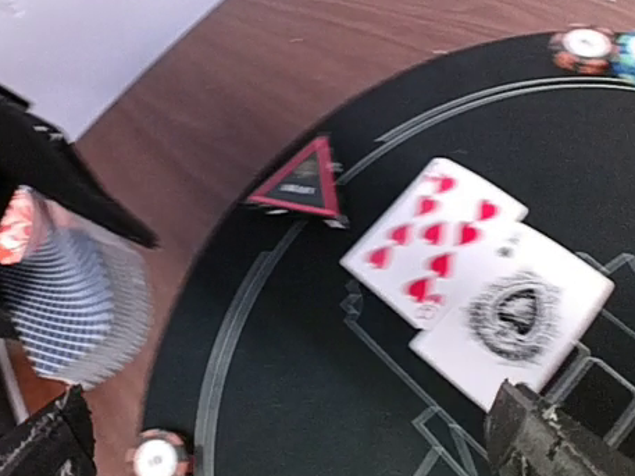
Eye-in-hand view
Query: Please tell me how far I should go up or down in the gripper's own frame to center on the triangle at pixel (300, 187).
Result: down 3.8 centimeters
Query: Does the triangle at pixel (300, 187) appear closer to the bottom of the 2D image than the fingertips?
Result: no
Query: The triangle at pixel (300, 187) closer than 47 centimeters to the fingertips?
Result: yes
